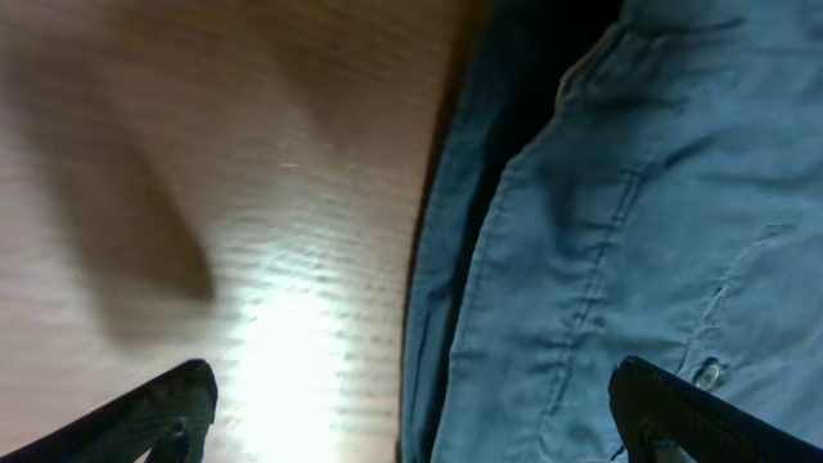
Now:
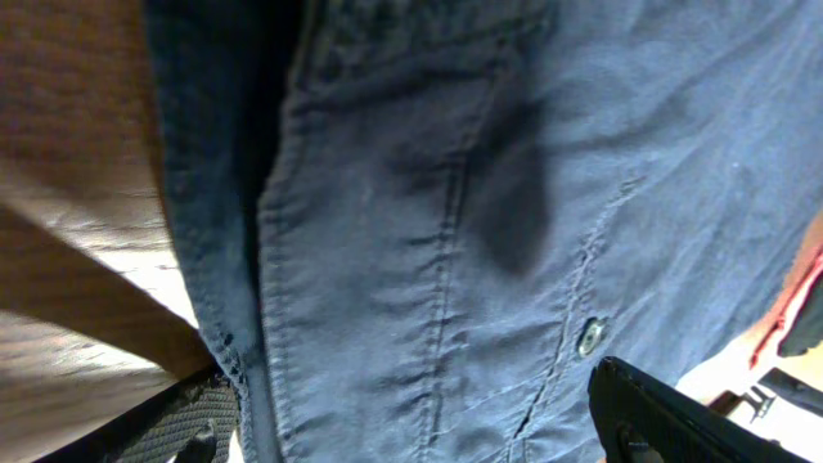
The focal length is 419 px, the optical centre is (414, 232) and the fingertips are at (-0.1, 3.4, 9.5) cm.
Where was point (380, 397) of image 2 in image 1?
[525, 352]
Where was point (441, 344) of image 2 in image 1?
[584, 320]
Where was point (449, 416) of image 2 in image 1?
[573, 390]
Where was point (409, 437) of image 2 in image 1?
[537, 398]
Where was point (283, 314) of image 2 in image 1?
[486, 253]
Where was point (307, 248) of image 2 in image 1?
[519, 207]
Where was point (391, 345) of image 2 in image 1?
[549, 306]
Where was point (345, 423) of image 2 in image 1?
[493, 366]
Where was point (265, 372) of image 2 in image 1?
[456, 299]
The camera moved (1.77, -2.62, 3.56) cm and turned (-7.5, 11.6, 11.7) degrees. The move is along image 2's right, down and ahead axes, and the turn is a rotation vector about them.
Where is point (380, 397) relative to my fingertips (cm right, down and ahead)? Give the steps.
Match in image 1: (525, 352)
Lens distortion: small
Corrected for the turn = (525, 352) rotated by (7.5, -11.6, -11.7) degrees = (452, 277)
Parallax in y = 277 − 397 = -120 px
Pixels from centre = 277 − 232 = 45 px
Depth = (focal length × move down − pixels from centre × move ahead) / parallax = (419 × (-2.62) − 45 × 3.56) / (-120) = (-1097.78 − 160.2) / (-120) = -1257.98 / (-120) = 10.5 cm
Right of the camera = (x − centre x) × depth / focal length = (380 − 414) × 10.5 / 419 = -0.9 cm
Down from the camera = (y − centre y) × depth / focal length = (397 − 232) × 10.5 / 419 = 4.1 cm
From the fingertips = (right, down, depth) − fingertips = (-0.9, 4.1, 10.5) − (-0.1, 3.4, 9.5) = (-0.8, 0.7, 1.0) cm
If I closed now, would that point be between the fingertips? maybe
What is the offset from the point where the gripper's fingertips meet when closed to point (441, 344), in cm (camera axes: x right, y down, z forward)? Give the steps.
Match in image 1: (584, 320)
Lens distortion: small
Corrected for the turn = (584, 320) rotated by (7.5, -11.6, -11.7) degrees = (498, 235)
Parallax in y = 235 − 344 = -109 px
Pixels from centre = 235 − 232 = 3 px
Depth = (focal length × move down − pixels from centre × move ahead) / parallax = (419 × (-2.62) − 3 × 3.56) / (-109) = (-1097.78 − 10.68) / (-109) = -1108.46 / (-109) = 10.2 cm
Right of the camera = (x − centre x) × depth / focal length = (441 − 414) × 10.2 / 419 = 0.7 cm
Down from the camera = (y − centre y) × depth / focal length = (344 − 232) × 10.2 / 419 = 2.7 cm
From the fingertips = (right, down, depth) − fingertips = (0.7, 2.7, 10.2) − (-0.1, 3.4, 9.5) = (0.8, -0.7, 0.7) cm
If I closed now, would that point be between the fingertips? maybe
